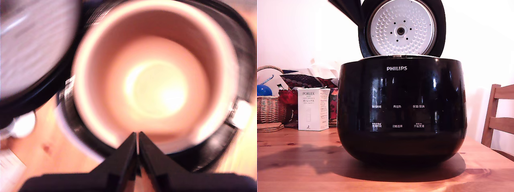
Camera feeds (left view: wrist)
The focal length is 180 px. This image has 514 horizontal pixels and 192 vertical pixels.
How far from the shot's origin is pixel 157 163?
86 millimetres

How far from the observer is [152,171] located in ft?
0.265

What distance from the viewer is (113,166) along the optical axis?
0.278ft

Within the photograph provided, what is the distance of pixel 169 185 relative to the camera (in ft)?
0.176

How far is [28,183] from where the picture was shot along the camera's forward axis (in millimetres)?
56

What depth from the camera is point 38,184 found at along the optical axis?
0.181ft

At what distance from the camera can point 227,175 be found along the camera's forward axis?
0.055m

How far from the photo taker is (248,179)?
0.178 ft

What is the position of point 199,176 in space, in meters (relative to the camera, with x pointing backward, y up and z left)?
(-0.055, -0.025, -0.021)

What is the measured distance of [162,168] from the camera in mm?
82
